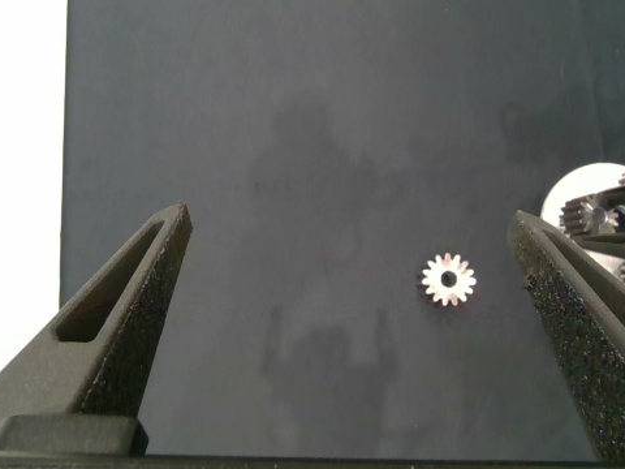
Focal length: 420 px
<question>What is the depth value of the silver larger gear at <449, 280> (cm)? Tell me briefly.</question>
<answer>42.4 cm.</answer>
<question>I'm curious how wide the silver larger gear at <449, 280> is. I need it in cm. Answer in a sentence.</question>
<answer>I'd say 4.9 cm.</answer>
